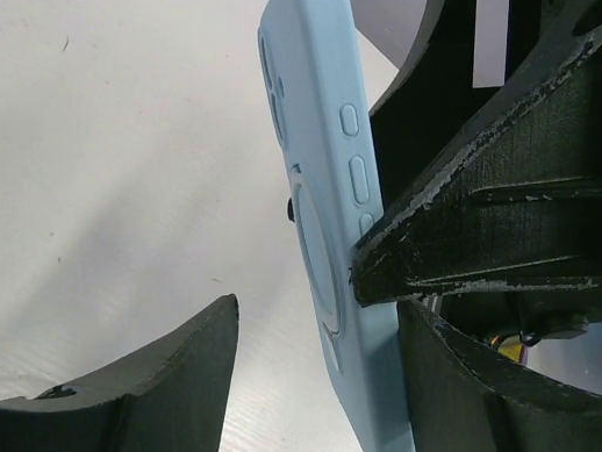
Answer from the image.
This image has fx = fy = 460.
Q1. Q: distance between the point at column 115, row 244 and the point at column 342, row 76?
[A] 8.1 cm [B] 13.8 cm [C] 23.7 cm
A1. C

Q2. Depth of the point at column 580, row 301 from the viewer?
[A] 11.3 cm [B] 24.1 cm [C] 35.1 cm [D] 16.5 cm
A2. C

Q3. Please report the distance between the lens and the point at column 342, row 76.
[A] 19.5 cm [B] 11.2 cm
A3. B

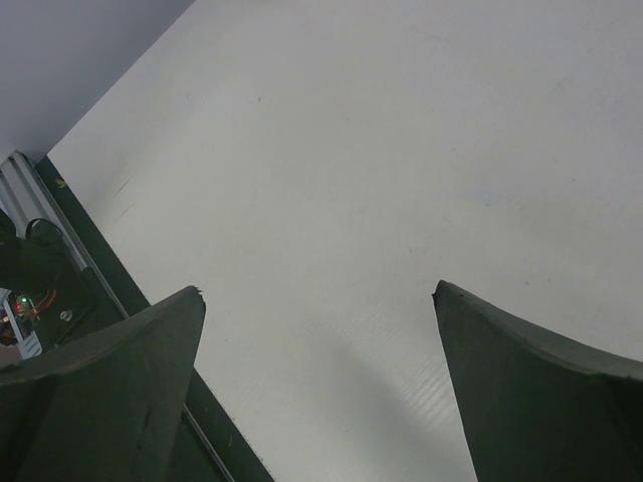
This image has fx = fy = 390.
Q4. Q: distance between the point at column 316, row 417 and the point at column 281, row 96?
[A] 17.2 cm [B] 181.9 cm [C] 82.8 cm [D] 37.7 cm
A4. D

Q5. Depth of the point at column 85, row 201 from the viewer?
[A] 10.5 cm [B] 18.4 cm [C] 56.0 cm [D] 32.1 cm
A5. C

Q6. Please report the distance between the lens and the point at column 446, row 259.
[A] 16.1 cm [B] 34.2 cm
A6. B

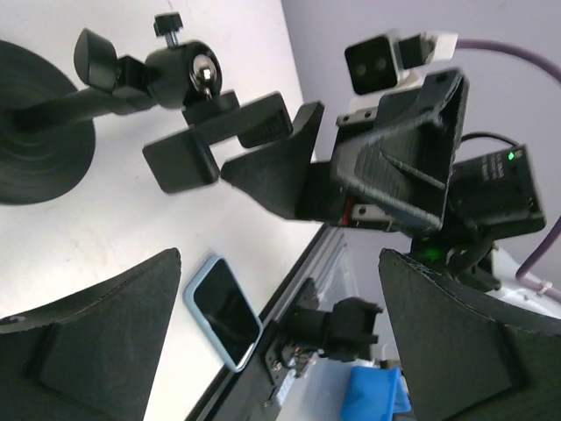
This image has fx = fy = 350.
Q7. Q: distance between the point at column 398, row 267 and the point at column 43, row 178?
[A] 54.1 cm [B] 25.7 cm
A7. B

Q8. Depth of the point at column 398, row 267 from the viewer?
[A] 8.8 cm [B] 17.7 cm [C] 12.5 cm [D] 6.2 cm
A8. C

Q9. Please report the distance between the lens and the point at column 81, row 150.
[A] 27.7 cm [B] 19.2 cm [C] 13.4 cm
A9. A

